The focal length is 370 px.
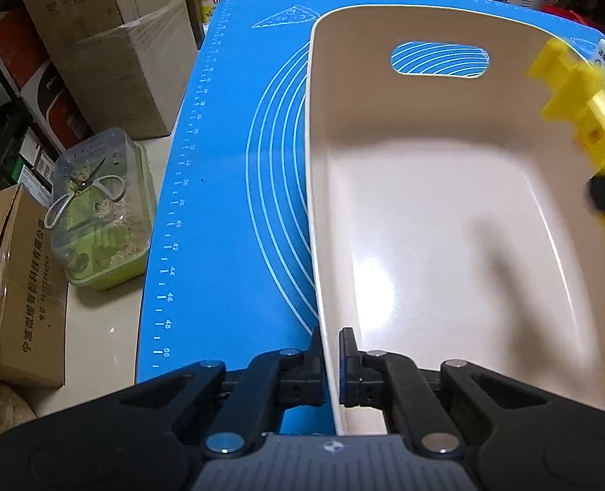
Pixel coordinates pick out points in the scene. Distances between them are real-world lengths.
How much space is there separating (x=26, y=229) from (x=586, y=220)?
89.3cm

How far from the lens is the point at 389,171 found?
0.282 meters

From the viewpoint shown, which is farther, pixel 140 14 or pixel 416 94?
pixel 140 14

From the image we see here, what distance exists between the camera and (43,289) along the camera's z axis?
0.647 m

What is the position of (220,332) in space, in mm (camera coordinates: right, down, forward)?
(-54, 56, 231)

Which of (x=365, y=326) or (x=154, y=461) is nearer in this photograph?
(x=154, y=461)

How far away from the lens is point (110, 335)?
698 millimetres

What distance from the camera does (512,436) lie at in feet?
0.168

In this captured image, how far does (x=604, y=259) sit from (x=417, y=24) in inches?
8.42

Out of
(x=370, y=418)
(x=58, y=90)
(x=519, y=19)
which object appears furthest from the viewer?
(x=58, y=90)

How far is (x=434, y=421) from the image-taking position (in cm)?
6.3

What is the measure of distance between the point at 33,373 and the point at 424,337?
733mm

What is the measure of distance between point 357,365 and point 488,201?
219 millimetres

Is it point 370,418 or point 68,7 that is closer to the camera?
point 370,418

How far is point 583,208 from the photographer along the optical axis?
215 millimetres

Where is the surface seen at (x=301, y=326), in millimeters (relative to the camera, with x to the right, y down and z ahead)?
(-1, 51, 229)

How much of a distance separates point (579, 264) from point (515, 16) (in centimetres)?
44.3

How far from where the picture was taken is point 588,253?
0.211 m

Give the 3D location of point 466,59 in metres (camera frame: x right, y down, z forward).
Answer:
(0.186, -0.220, 0.358)

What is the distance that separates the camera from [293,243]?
25.8 cm

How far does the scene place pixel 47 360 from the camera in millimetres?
611

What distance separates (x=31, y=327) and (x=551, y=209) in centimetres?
85.2

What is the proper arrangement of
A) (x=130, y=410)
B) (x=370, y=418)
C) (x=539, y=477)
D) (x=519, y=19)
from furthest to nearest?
(x=519, y=19)
(x=370, y=418)
(x=130, y=410)
(x=539, y=477)
